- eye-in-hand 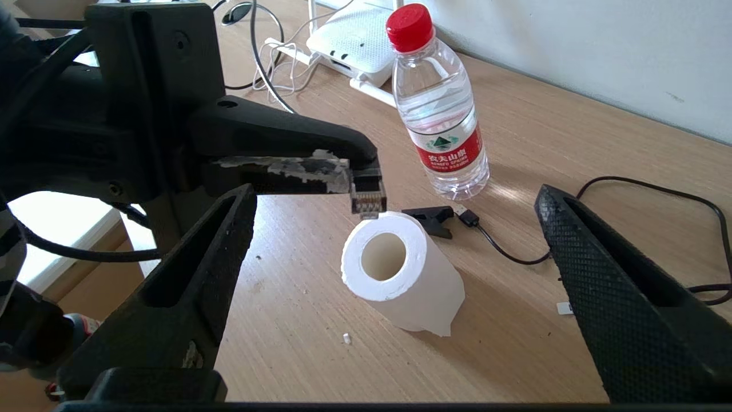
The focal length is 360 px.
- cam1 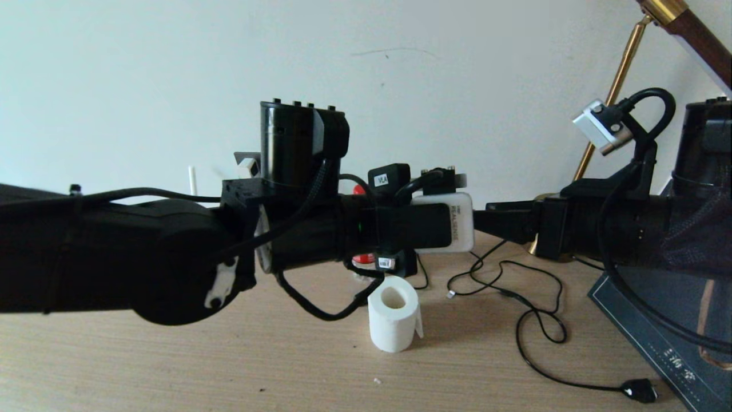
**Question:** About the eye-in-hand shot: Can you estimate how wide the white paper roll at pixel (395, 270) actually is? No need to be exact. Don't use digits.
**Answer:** seven centimetres

